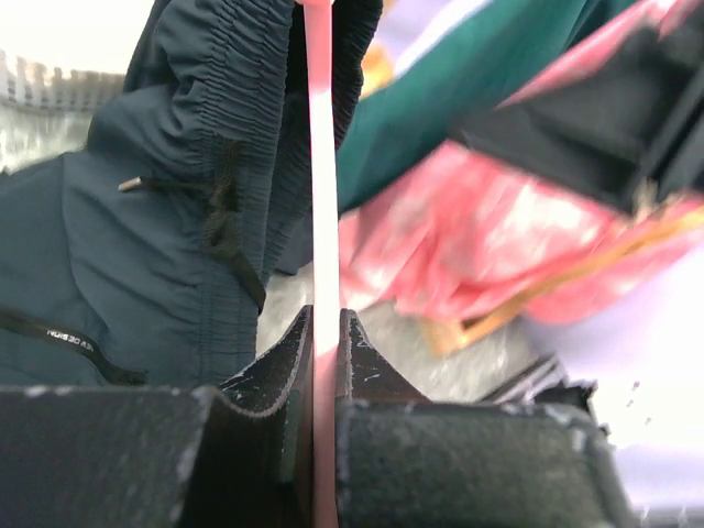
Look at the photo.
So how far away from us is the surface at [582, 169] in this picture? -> 178 mm.
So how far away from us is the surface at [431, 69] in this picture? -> 404 mm.
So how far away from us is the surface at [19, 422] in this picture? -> 32 mm.
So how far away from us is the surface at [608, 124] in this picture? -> 172 mm.
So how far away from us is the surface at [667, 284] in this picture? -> 675 mm.
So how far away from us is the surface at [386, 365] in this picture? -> 93 mm.
